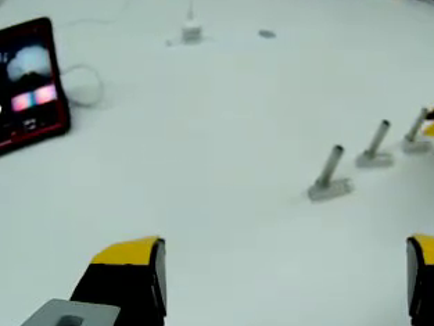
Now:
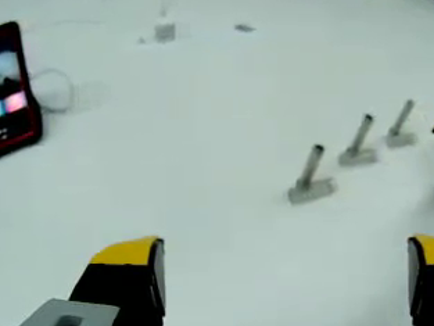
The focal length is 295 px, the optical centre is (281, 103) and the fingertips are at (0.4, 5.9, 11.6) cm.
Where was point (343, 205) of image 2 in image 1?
[357, 205]
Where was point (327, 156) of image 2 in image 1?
[346, 157]
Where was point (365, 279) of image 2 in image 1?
[376, 277]
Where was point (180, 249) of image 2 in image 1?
[192, 247]
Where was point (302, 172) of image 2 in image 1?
[322, 172]
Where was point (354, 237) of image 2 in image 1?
[367, 236]
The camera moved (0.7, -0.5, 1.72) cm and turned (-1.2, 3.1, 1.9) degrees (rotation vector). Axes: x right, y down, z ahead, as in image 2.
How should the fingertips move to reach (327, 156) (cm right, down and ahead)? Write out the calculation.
Same point in image 1: (346, 157)
Lens distortion: small
Corrected for the turn = (346, 157) rotated by (1.2, -3.1, -1.9) degrees = (331, 148)
Shift in y = 148 − 156 = -8 px, too small to triangulate
Depth by eye ≈ 35.1 cm
Right of the camera ≈ 5.6 cm
Down from the camera ≈ 6.4 cm
From the fingertips = (right, down, depth) − fingertips = (5.6, 6.4, 35.1) − (0.4, 5.9, 11.6) = (5.2, 0.5, 23.5) cm
Between the fingers? no
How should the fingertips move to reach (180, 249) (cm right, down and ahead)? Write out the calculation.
Same point in image 1: (192, 247)
Lens distortion: too large to triangulate
Depth by eye ≈ 22.1 cm
Right of the camera ≈ -8.7 cm
Down from the camera ≈ 12.5 cm
From the fingertips = (right, down, depth) − fingertips = (-8.7, 12.5, 22.1) − (0.4, 5.9, 11.6) = (-9.1, 6.6, 10.5) cm
Between the fingers? no
